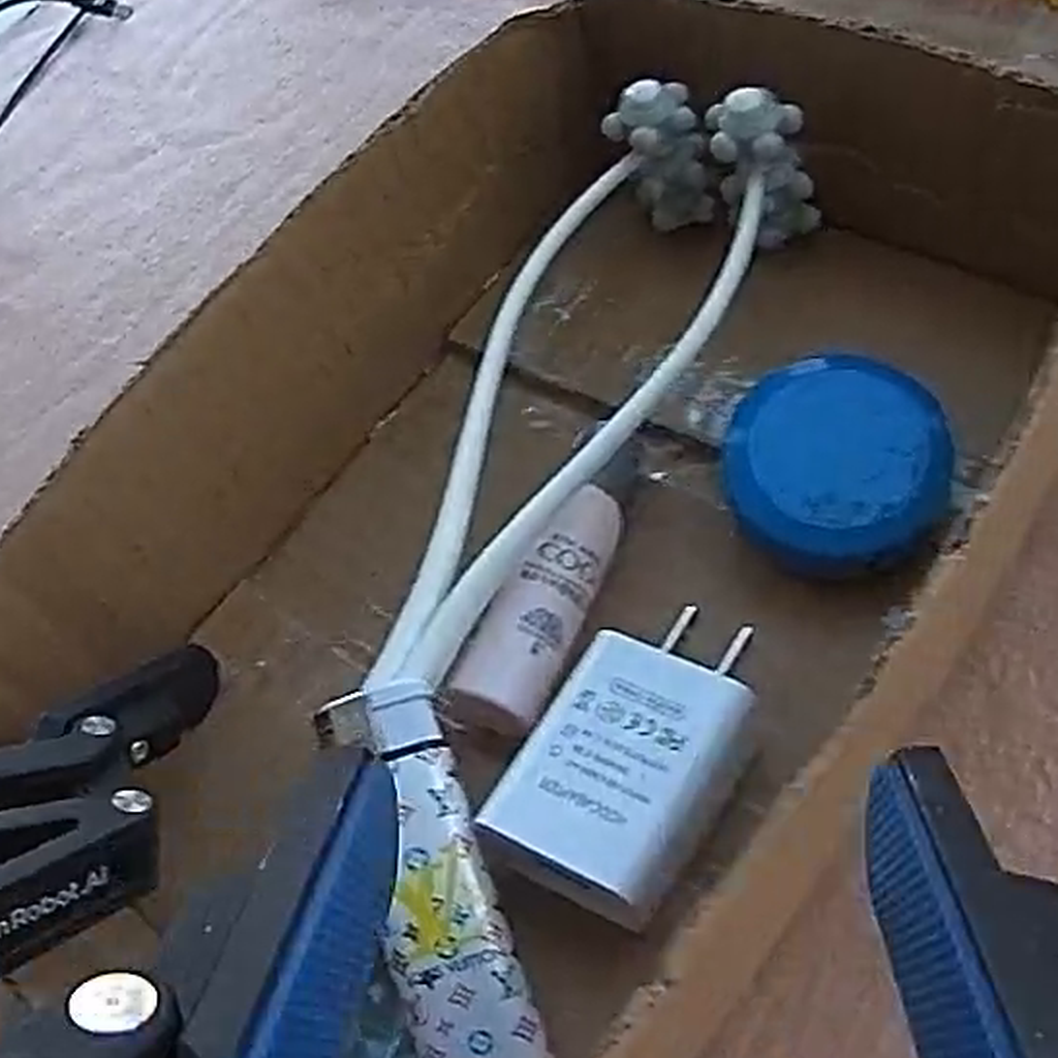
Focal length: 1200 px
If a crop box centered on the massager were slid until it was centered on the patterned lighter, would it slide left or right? Left
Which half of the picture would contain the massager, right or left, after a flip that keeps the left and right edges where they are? Right
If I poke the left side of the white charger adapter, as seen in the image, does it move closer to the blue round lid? Yes
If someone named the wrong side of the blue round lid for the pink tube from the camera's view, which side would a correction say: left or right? Left
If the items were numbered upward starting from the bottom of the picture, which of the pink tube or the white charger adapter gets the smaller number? The white charger adapter
